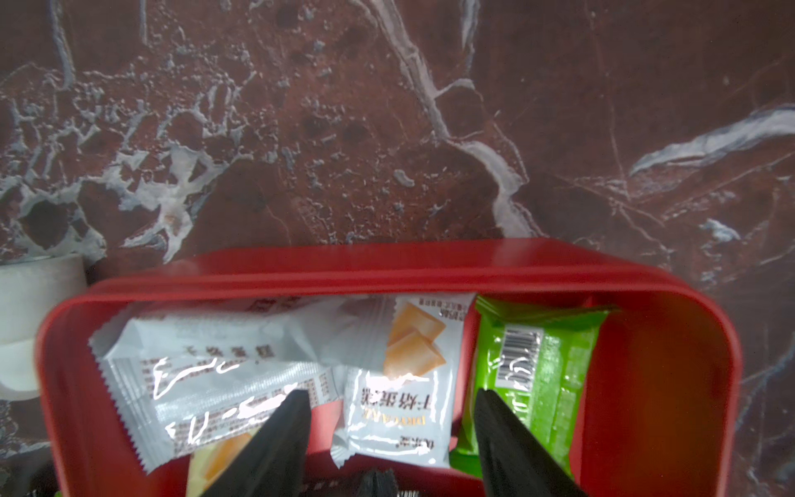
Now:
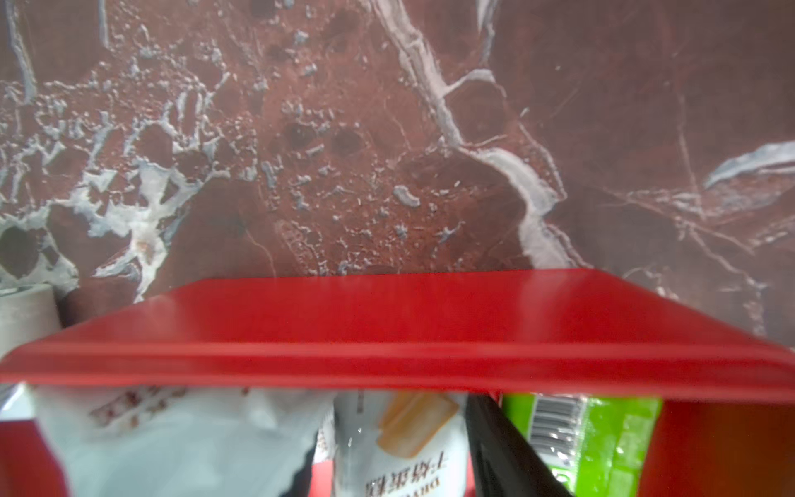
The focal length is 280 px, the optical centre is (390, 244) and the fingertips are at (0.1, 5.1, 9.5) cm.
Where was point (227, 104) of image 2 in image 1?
[253, 98]
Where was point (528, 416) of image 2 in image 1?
[498, 350]
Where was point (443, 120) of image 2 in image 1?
[434, 118]
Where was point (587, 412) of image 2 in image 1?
[543, 344]
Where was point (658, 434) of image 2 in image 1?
[595, 361]
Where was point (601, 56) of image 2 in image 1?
[554, 73]
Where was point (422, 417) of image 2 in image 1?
[412, 354]
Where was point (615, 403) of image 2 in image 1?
[562, 337]
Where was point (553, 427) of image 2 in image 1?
[517, 357]
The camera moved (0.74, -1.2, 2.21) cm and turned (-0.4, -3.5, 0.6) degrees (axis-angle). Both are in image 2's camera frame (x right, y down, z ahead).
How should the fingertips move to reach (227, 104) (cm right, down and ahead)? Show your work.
Match in image 1: (253, 98)
Lens distortion: small
With the camera's turn undone = (253, 98) rotated by (0.4, 3.5, -0.6) degrees = (272, 101)
Parallax in x = 272 − 227 = 45 px
Pixels from centre = 272 − 390 = -118 px
Depth = (focal length × move right − pixels from centre × move ahead) / parallax = (280 × 0.74 − (-118) × 2.21) / 45 = (207.2 − (-260.78)) / 45 = 467.98 / 45 = 10.4 cm
Right of the camera ≈ -6.1 cm
Down from the camera ≈ -4.8 cm
From the fingertips = (right, down, depth) − fingertips = (-6.1, -4.8, 10.4) − (0.1, 5.1, 9.5) = (-6.2, -9.9, 0.9) cm
Would closing now pinch that exact spot? no
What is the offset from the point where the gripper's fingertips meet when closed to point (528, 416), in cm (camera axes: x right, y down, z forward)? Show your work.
Match in image 1: (498, 350)
Lens distortion: small
With the camera's turn undone = (498, 350) rotated by (0.4, 3.5, -0.6) degrees = (519, 349)
Parallax in y = 349 − 416 = -67 px
Pixels from centre = 349 − 244 = 105 px
Depth = (focal length × move down − pixels from centre × move ahead) / parallax = (280 × (-1.2) − 105 × 2.21) / (-67) = (-336 − 232.05) / (-67) = -568.05 / (-67) = 8.5 cm
Right of the camera ≈ 4.2 cm
Down from the camera ≈ 4.9 cm
From the fingertips = (right, down, depth) − fingertips = (4.2, 4.9, 8.5) − (0.1, 5.1, 9.5) = (4.1, -0.2, -1.0) cm
Would closing now pinch that exact spot? maybe
